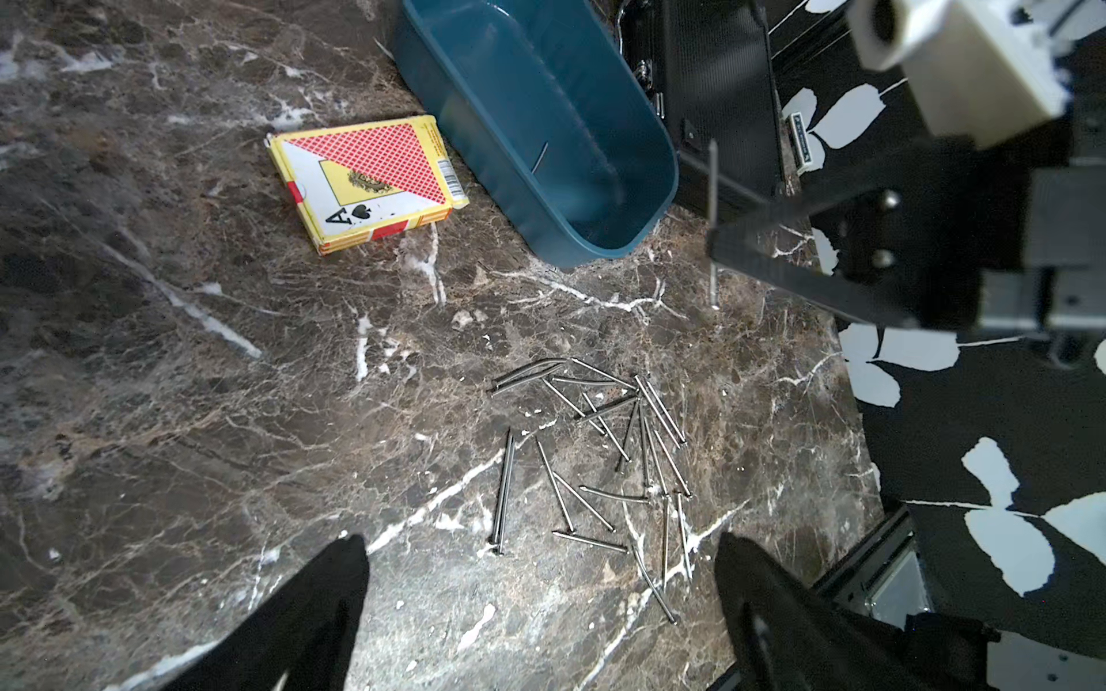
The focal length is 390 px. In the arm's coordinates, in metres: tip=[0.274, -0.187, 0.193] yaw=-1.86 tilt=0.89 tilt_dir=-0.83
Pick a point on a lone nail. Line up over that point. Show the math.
Lone nail: pixel (542, 156)
Going straight down, the gripper lands at: (390, 489)
Error right in the picture ≈ 0.104 m
Error up in the picture ≈ 0.260 m
Picture right, in the arm's axes = (cos(yaw), sin(yaw)) = (cos(-1.86), sin(-1.86)) = (-0.285, -0.958)
Picture up, in the arm's axes = (-sin(yaw), cos(yaw)) = (0.958, -0.285)
Move = error right * picture right + error up * picture up = 0.104 * (-0.285, -0.958) + 0.260 * (0.958, -0.285) = (0.219, -0.174) m
Target = tip + move = (0.274, -0.187) + (0.219, -0.174) = (0.493, -0.361) m
Distance to move = sqrt(0.219^2 + (-0.174)^2) = 0.280 m
Lined up before the move (within 0.02 m)? 0.280 >= 0.02, so no
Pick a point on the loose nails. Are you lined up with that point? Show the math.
Loose nails: pixel (619, 443)
Going straight down, the gripper lands at: (390, 489)
Error right in the picture ≈ 0.190 m
Error up in the picture ≈ 0.026 m
Picture right, in the arm's axes = (cos(yaw), sin(yaw)) = (cos(-1.86), sin(-1.86)) = (-0.285, -0.958)
Picture up, in the arm's axes = (-sin(yaw), cos(yaw)) = (0.958, -0.285)
Move = error right * picture right + error up * picture up = 0.190 * (-0.285, -0.958) + 0.026 * (0.958, -0.285) = (-0.029, -0.189) m
Target = tip + move = (0.274, -0.187) + (-0.029, -0.189) = (0.245, -0.376) m
Distance to move = sqrt((-0.029)^2 + (-0.189)^2) = 0.191 m
Lined up (within 0.02 m)? 0.191 >= 0.02, so no
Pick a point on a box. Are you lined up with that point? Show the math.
Box: pixel (496, 89)
Going straight down, the gripper lands at: (390, 489)
Error right in the picture ≈ 0.057 m
Error up in the picture ≈ 0.304 m
Picture right, in the arm's axes = (cos(yaw), sin(yaw)) = (cos(-1.86), sin(-1.86)) = (-0.285, -0.958)
Picture up, in the arm's axes = (-sin(yaw), cos(yaw)) = (0.958, -0.285)
Move = error right * picture right + error up * picture up = 0.057 * (-0.285, -0.958) + 0.304 * (0.958, -0.285) = (0.275, -0.141) m
Target = tip + move = (0.274, -0.187) + (0.275, -0.141) = (0.549, -0.328) m
Distance to move = sqrt(0.275^2 + (-0.141)^2) = 0.309 m
Lined up (within 0.02 m)? 0.309 >= 0.02, so no
